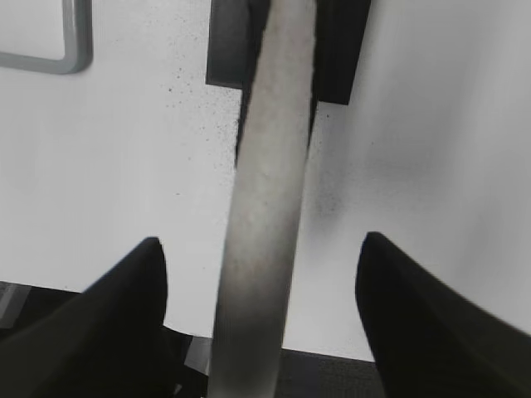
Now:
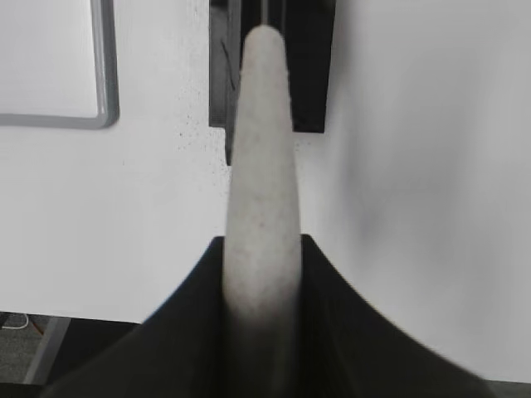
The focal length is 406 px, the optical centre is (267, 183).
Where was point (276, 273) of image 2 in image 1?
moved
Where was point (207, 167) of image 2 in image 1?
[200, 134]
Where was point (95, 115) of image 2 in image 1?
[61, 57]
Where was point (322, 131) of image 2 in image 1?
[346, 103]
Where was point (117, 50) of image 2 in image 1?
out of view
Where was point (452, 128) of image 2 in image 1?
[504, 113]
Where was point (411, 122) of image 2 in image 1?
[457, 100]
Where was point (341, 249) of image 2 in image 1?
[349, 239]
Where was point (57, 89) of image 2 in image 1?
[12, 17]
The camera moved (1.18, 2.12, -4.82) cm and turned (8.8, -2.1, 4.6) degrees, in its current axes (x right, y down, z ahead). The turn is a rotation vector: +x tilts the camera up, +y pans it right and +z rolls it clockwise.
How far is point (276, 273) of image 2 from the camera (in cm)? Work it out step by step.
Same point in image 1: it moved, so can't triangulate
Depth by eye ≈ 8.9 cm
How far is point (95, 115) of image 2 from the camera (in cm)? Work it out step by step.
Same point in image 1: (61, 57)
Lens distortion: small
Without the rotation = (61, 57) rotated by (-8.8, 2.1, -4.6) degrees = (79, 140)
Disparity in y = 140 − 115 = 25 px
Pixels from centre = 140 − 183 = -43 px
Depth = (focal length × move down − pixels from centre × move ahead) / disparity = (406 × 2.12 − (-43) × (-4.82)) / 25 = (860.72 − 207.26) / 25 = 653.46 / 25 = 26.1 cm
